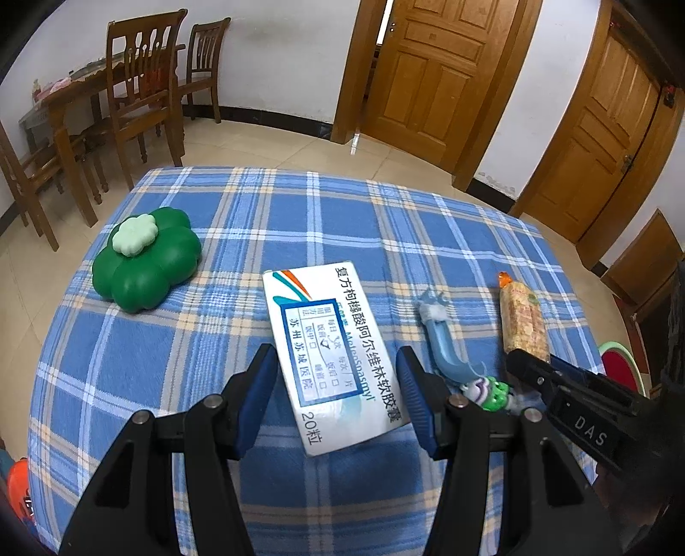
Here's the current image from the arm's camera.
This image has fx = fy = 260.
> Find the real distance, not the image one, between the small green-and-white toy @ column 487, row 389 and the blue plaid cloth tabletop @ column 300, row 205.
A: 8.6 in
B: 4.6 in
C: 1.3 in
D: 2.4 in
A
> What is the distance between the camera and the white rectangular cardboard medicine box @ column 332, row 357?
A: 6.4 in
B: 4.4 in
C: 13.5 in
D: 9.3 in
B
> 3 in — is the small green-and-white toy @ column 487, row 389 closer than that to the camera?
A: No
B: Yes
A
